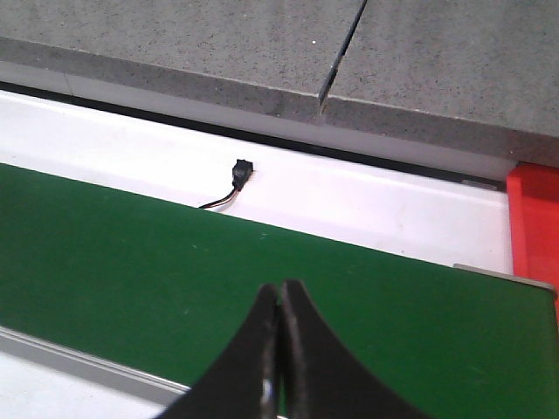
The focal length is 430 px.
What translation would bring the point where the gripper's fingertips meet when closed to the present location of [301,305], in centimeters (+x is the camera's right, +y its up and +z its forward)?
(0.3, 0.8, -1.9)

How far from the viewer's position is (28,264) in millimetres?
361

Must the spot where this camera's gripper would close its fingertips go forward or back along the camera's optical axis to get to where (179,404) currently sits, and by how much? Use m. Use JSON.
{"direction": "back", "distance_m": 0.053}

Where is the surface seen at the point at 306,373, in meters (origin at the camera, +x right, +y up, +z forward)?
(0.005, -0.029, 0.072)

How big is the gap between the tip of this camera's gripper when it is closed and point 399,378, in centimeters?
21.9

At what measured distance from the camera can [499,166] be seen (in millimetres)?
486

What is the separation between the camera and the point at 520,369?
0.302 meters

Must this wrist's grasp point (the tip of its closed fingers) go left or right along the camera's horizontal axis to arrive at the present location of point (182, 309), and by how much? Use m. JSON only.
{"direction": "left", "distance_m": 0.076}

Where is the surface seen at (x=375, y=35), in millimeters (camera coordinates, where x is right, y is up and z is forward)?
(129, 215, 565)

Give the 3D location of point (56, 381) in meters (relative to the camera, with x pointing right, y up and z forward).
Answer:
(-0.185, -0.153, 0.365)

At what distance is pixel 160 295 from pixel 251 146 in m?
0.271

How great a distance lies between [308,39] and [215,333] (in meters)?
0.397

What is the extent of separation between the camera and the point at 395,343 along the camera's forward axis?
314 millimetres

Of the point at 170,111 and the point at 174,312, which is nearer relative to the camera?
the point at 174,312

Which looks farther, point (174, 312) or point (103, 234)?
point (103, 234)

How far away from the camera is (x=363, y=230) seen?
46.8 centimetres

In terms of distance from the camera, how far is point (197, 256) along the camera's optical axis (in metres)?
0.364

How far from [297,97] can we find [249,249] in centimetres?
20.0

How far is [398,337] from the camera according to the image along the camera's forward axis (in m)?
0.317

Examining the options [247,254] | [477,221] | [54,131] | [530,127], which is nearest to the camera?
[247,254]

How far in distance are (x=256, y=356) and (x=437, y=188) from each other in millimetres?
476

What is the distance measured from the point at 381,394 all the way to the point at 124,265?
328mm

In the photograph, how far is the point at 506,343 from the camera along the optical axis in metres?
0.314

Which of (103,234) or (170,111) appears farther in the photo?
(170,111)

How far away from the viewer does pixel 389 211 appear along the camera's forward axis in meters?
0.485

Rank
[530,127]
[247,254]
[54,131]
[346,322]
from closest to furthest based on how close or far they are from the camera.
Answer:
[346,322] → [247,254] → [530,127] → [54,131]

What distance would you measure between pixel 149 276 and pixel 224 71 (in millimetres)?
267
